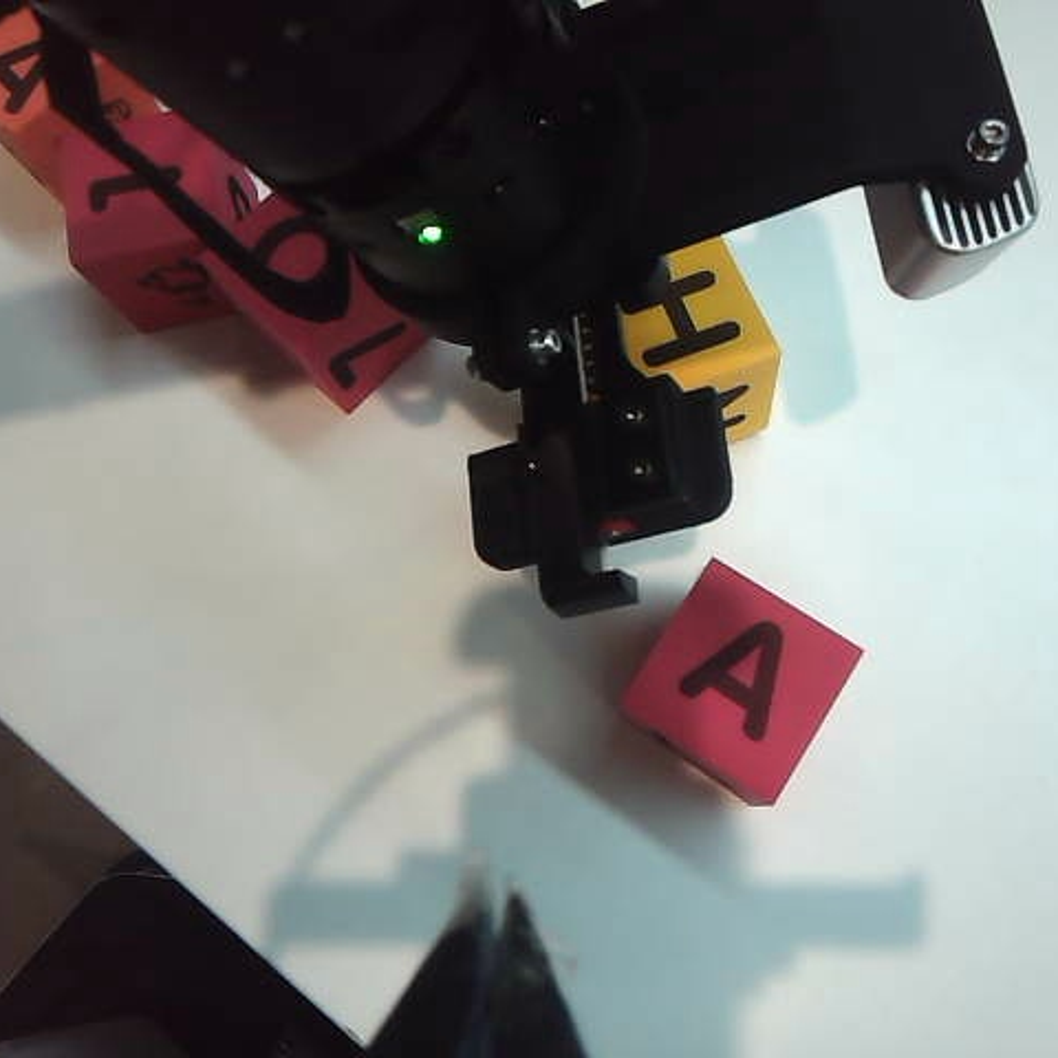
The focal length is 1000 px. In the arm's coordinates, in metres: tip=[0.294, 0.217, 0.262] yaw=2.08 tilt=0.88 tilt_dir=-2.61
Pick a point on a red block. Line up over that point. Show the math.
Red block: pixel (349, 353)
Going straight down, the gripper lands at: (586, 880)
Error right in the picture: about -0.080 m
Error up in the picture: about 0.161 m
Picture right, in the arm's axes = (cos(yaw), sin(yaw)) = (cos(2.08), sin(2.08)) = (-0.487, 0.873)
Picture up, in the arm's axes = (-sin(yaw), cos(yaw)) = (-0.873, -0.487)
Move = error right * picture right + error up * picture up = -0.080 * (-0.487, 0.873) + 0.161 * (-0.873, -0.487) = (-0.102, -0.148) m
New position = tip + move = (0.294, 0.217) + (-0.102, -0.148) = (0.192, 0.069) m
Length of the move = sqrt((-0.102)^2 + (-0.148)^2) = 0.180 m
Lined up already (within 0.02 m)? 0.180 >= 0.02, so no
